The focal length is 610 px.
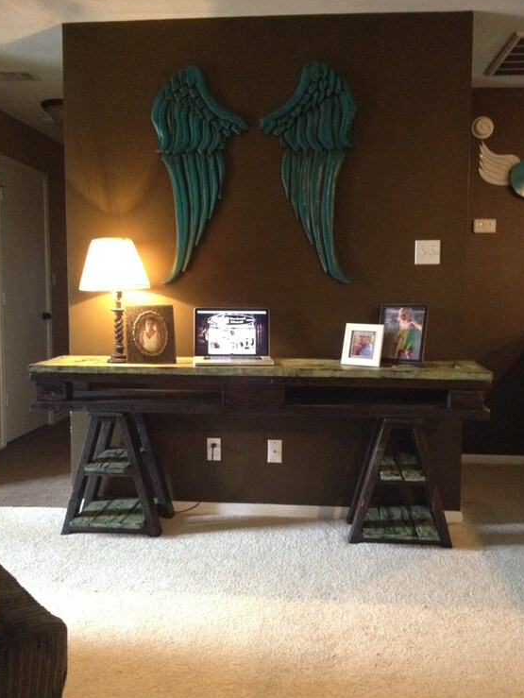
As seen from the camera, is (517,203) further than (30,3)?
Yes

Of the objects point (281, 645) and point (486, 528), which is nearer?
point (281, 645)

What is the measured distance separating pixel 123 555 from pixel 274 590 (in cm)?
69

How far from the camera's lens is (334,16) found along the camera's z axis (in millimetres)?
2770

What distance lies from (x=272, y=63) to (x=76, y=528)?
2289mm

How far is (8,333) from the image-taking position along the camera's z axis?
4441 mm

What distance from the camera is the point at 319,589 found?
227 cm

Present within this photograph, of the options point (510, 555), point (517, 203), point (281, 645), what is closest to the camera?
point (281, 645)

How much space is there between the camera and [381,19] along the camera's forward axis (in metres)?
2.75

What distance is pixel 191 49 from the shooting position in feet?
9.32

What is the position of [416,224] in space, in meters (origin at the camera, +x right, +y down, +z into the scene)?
(0.71, -0.58, 2.83)

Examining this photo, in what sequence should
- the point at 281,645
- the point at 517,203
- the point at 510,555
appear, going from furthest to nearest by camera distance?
the point at 517,203
the point at 510,555
the point at 281,645

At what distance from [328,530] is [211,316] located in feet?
3.66

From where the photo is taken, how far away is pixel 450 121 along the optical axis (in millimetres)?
2768

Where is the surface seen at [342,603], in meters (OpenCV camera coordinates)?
(0.28, 0.90, 2.17)

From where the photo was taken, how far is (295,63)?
2.81 metres

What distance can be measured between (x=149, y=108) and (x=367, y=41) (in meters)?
1.05

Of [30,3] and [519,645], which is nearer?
[519,645]

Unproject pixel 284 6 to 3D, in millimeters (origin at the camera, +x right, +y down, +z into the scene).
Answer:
(99, -1500, 2683)

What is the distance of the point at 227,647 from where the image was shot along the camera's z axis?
1903 millimetres

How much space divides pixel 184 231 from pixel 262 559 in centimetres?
151

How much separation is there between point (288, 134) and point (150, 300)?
101 cm

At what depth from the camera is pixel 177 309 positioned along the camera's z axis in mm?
2950
